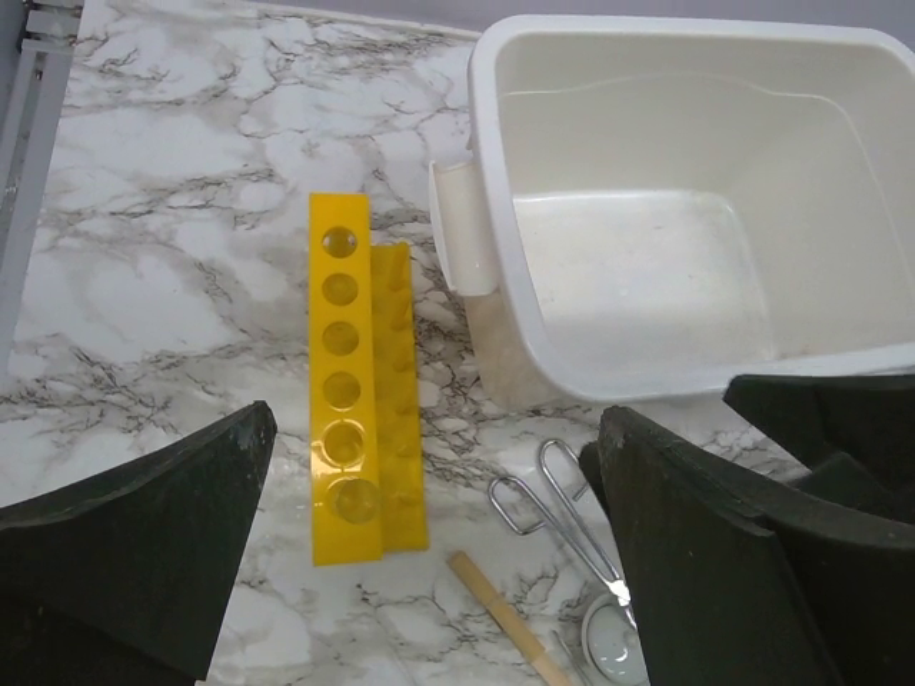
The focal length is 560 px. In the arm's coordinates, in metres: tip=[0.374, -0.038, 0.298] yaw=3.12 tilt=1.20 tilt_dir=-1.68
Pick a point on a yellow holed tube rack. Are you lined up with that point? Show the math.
Yellow holed tube rack: at (366, 453)
Going straight down, the gripper lands at: (381, 480)
Gap right in the image ≈ -0.009 m
Gap up in the image ≈ 0.015 m
Image right, in the arm's axes = (cos(yaw), sin(yaw)) = (cos(3.12), sin(3.12)) = (-1.000, 0.022)
Image up, in the arm's axes = (-sin(yaw), cos(yaw)) = (-0.022, -1.000)
Move = gap right × image right + gap up × image up = -0.009 × (-1.000, 0.022) + 0.015 × (-0.022, -1.000) = (0.009, -0.015) m
New position = tip + move = (0.374, -0.038) + (0.009, -0.015) = (0.383, -0.053) m
Length of the move = √(0.009² + (-0.015)²) = 0.017 m
Lined up (within 0.02 m)? 0.017 < 0.02, so yes
